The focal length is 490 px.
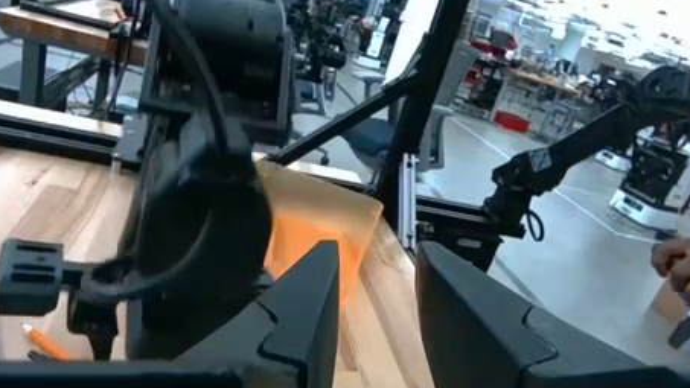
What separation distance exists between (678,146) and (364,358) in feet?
15.387

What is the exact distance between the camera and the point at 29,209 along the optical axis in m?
0.536

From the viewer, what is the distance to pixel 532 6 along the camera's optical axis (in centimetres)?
481.7

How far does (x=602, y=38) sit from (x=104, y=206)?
5157 mm

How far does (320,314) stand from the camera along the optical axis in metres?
0.075

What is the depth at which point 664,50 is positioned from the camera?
4526 millimetres

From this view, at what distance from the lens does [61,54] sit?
176.2 cm

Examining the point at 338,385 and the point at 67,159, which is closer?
the point at 338,385

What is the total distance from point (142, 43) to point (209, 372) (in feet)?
5.674

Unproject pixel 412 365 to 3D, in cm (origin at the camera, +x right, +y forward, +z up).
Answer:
(6.5, 48.2, -16.6)

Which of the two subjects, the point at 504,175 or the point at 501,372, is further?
the point at 504,175

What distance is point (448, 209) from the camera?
872 mm

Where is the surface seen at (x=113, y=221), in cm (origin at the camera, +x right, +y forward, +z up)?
(-26.6, 56.3, -3.1)

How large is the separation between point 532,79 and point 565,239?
2067 mm

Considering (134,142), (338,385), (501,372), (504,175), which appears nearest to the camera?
(501,372)

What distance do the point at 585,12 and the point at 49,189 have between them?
5.187m

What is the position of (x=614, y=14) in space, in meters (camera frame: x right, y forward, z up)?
(2.546, 4.605, 1.700)

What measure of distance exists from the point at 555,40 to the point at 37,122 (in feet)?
16.453

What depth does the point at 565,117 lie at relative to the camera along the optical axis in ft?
16.179

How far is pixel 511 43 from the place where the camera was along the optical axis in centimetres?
495.0

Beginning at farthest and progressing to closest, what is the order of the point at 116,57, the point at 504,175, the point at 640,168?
1. the point at 640,168
2. the point at 116,57
3. the point at 504,175

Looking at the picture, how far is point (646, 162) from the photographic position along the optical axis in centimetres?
421.9
